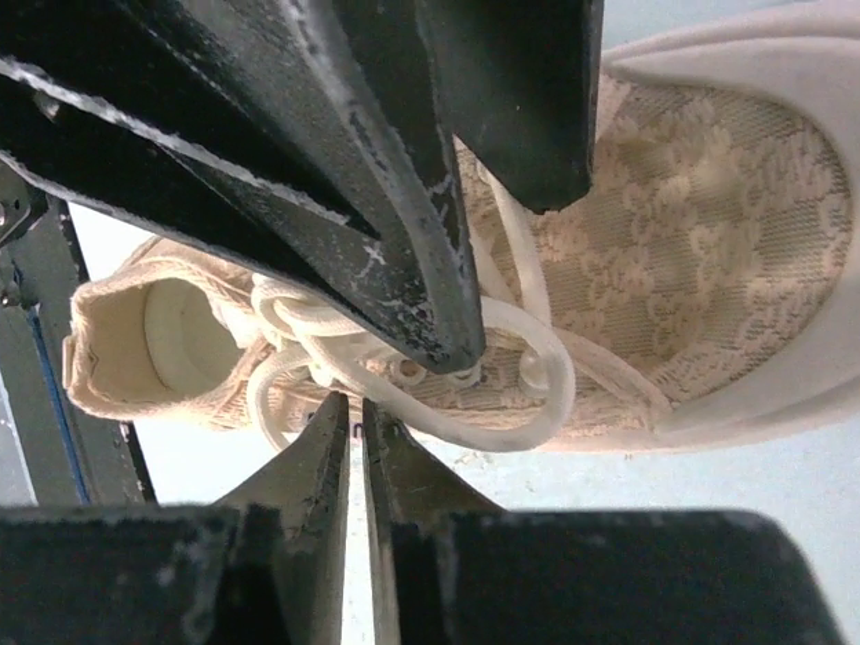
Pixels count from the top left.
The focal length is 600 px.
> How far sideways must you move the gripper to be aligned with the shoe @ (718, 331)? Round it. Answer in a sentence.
Seen from the wrist camera, the shoe @ (718, 331) is offset from the fingertips by 7 cm right.
